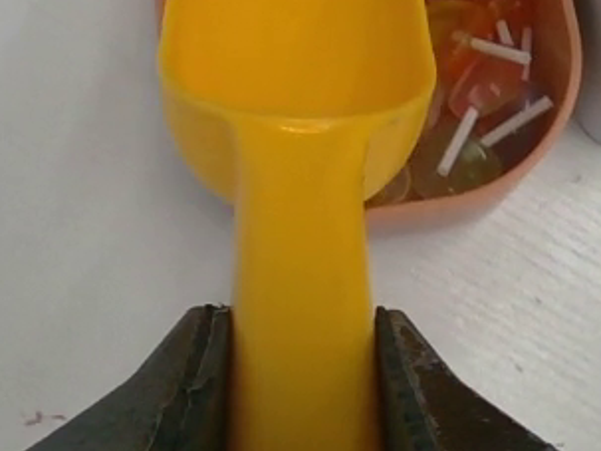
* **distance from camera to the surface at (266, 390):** 118 mm.
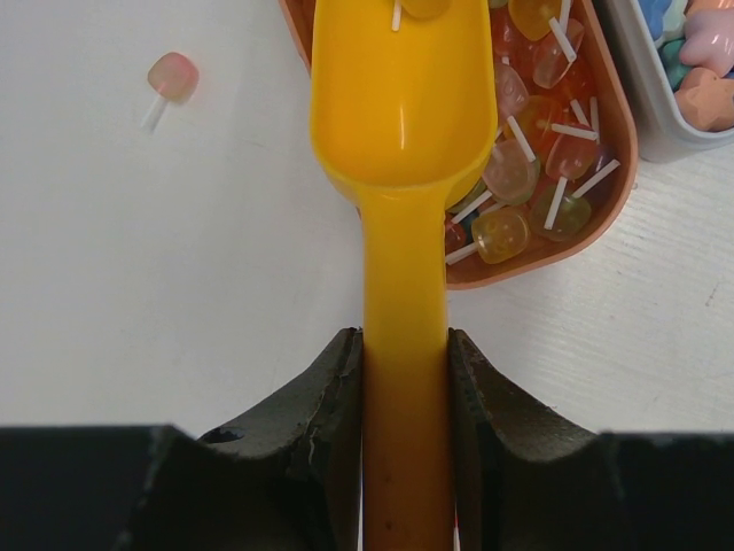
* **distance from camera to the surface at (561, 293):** 212 mm.
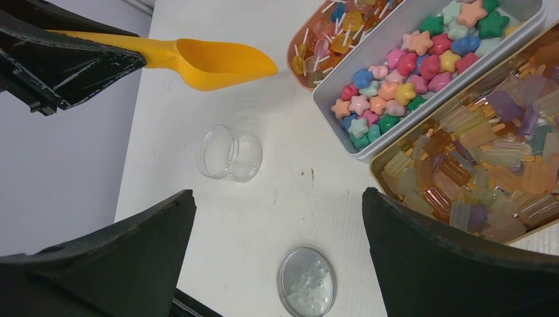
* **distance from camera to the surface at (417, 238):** 89 mm.
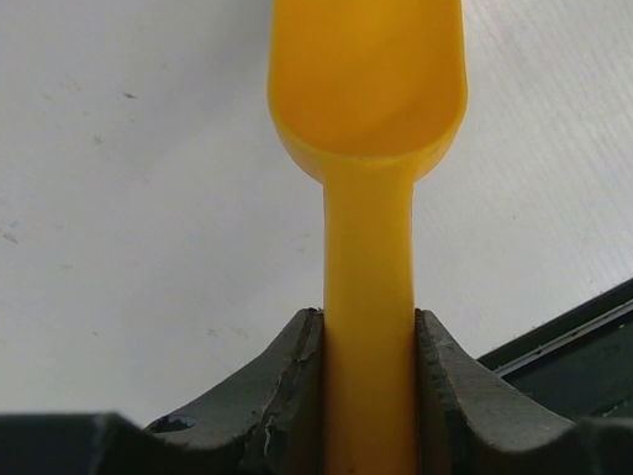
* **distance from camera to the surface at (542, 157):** 302 mm.
